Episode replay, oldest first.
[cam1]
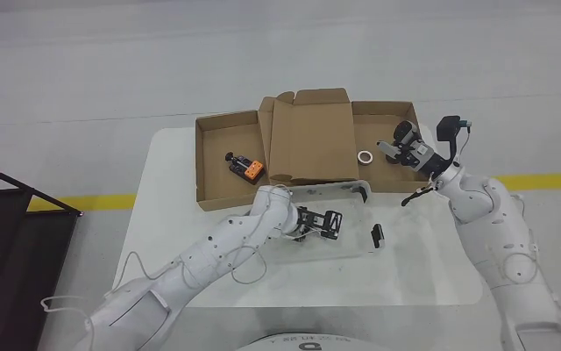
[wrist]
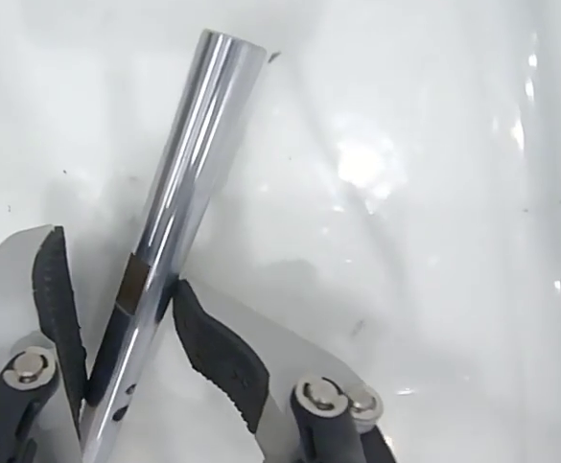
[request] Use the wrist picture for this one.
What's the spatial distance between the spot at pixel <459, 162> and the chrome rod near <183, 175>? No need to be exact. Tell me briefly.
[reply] Roughly 2 in.
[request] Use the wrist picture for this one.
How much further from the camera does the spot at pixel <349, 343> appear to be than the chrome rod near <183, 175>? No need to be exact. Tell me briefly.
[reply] The spot at pixel <349, 343> is 1 in farther back.
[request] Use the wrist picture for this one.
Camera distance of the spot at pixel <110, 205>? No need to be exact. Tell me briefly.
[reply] It's 5 in away.
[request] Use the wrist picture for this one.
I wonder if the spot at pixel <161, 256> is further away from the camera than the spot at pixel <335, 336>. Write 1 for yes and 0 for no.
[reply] 0
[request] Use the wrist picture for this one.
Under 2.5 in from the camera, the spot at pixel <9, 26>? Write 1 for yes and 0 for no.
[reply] 0
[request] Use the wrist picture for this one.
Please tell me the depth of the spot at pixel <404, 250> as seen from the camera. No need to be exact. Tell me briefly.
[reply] I'd estimate 5 in.
